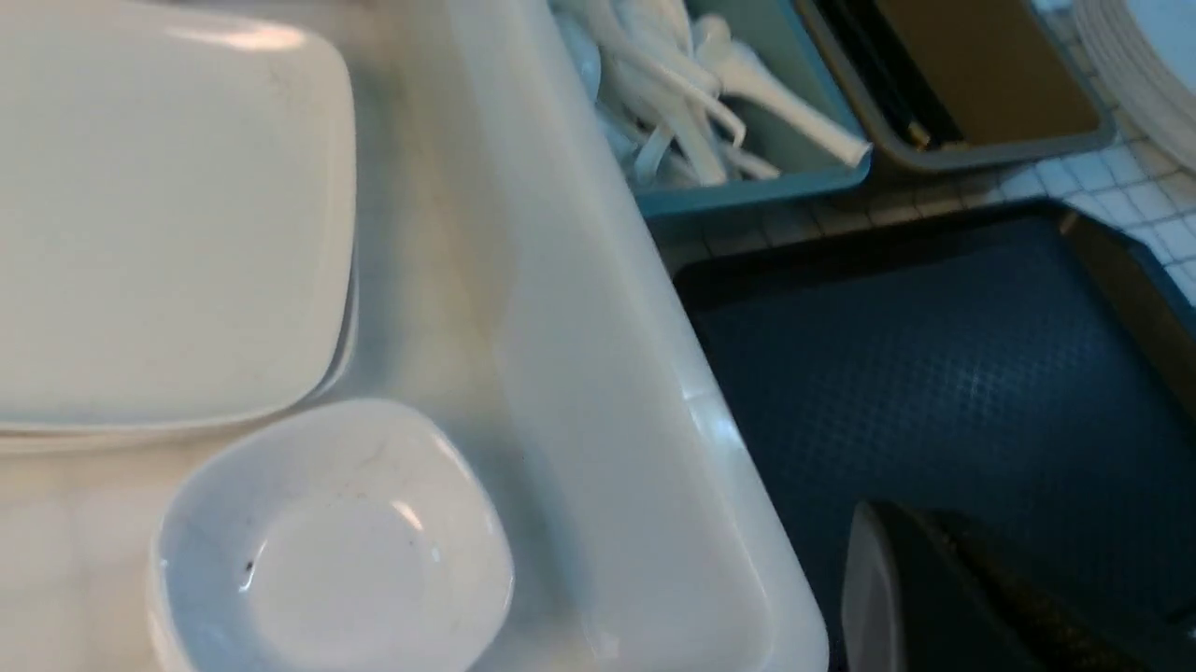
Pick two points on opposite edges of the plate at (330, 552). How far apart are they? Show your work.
Actual size ≈ 13.2 cm
Edge pixels: (155, 535), (505, 535)
Size in the image = 505 - 155 = 350 px
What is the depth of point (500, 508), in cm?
42.2
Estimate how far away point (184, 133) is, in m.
0.450
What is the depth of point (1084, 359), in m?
0.604
